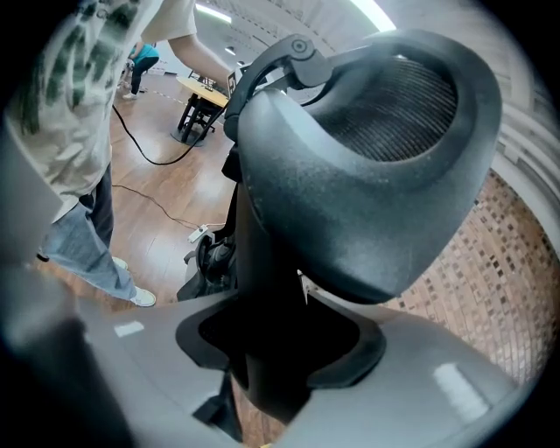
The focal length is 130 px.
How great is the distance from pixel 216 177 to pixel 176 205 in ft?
2.415

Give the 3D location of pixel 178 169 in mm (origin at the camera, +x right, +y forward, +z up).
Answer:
(-1167, 1201, 613)

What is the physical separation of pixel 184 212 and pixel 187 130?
1.285 meters

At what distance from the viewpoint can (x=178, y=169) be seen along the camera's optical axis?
1213 mm

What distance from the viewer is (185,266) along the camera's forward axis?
32.83 inches

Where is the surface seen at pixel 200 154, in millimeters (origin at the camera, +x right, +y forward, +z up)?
(-1163, 1598, 996)

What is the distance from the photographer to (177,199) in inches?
41.07

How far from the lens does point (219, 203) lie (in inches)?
55.18

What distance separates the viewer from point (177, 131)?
57.02 inches

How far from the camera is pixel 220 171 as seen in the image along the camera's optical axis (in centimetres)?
172.0

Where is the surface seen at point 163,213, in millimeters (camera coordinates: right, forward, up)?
(-996, 890, 83)

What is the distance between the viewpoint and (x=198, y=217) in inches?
44.31

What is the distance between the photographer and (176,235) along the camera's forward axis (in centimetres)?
89.7

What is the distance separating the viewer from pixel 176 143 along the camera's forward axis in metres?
1.352

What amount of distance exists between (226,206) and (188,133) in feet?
4.128
